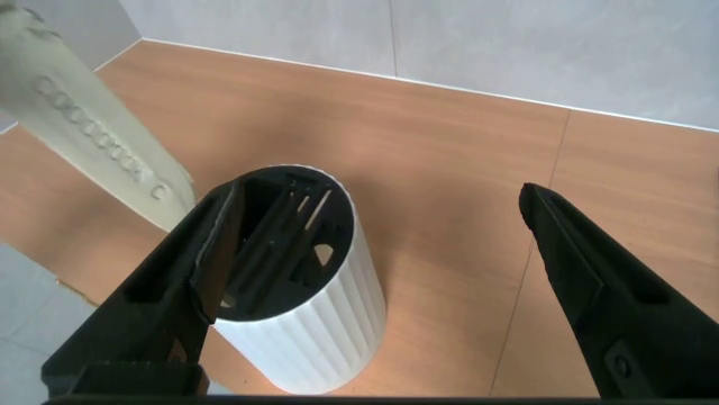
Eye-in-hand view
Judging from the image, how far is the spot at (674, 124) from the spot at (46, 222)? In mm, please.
It's about 1075 mm.
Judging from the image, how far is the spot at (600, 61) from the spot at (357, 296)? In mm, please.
It's about 520 mm.
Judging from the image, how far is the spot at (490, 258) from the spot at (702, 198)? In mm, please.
It's about 302 mm.
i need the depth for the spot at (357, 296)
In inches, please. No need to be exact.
12 in.
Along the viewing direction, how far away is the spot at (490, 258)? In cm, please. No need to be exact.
About 48 cm.
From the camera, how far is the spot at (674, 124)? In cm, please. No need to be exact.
Around 57 cm.
